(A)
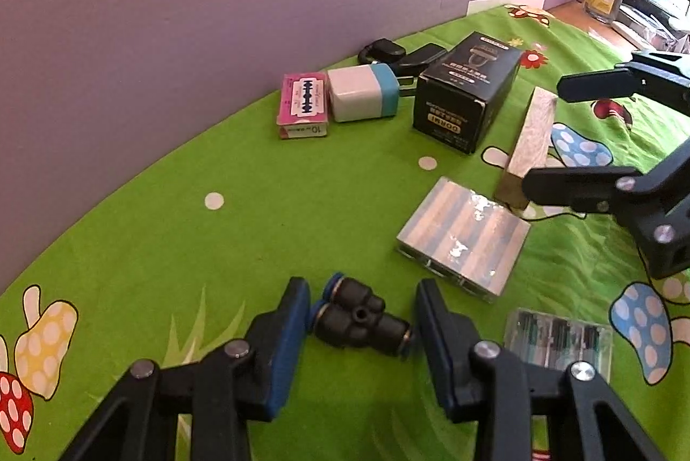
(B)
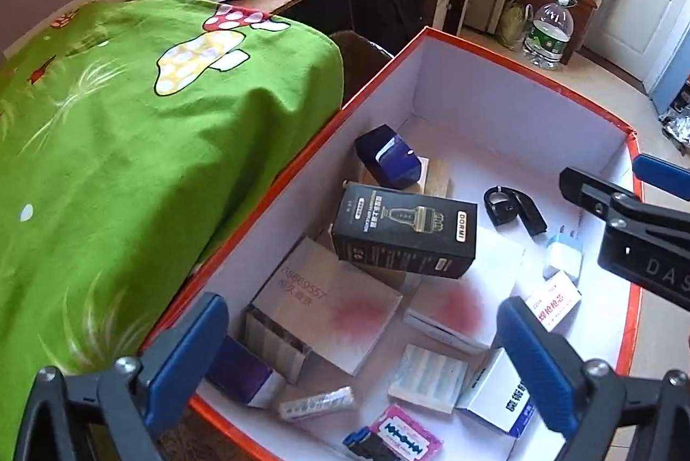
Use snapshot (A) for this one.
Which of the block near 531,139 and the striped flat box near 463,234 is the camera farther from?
The block sits farther back.
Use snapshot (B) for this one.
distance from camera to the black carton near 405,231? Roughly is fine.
It's roughly 0.20 m from the lens.
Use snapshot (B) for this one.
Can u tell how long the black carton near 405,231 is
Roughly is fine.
0.09 m or so.
